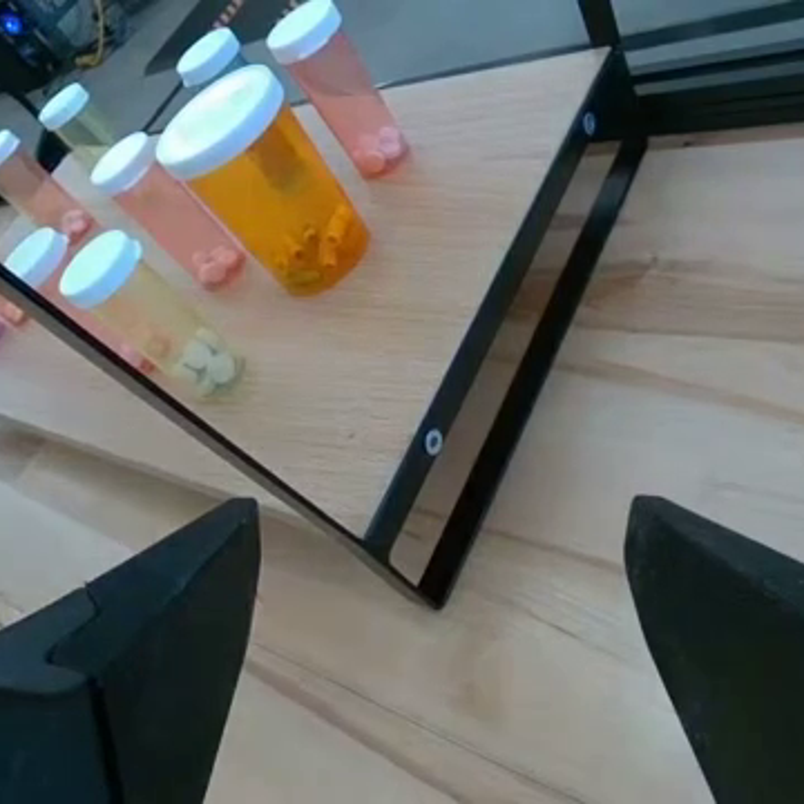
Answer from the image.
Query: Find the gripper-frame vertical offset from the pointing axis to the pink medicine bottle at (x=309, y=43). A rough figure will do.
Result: It's 79 millimetres up.
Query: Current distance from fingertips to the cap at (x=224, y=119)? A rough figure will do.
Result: 138 millimetres away.
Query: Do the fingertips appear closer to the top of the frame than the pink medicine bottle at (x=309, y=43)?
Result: No.
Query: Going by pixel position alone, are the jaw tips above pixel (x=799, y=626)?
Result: Yes.
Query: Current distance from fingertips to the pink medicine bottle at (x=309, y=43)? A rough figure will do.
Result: 170 millimetres away.
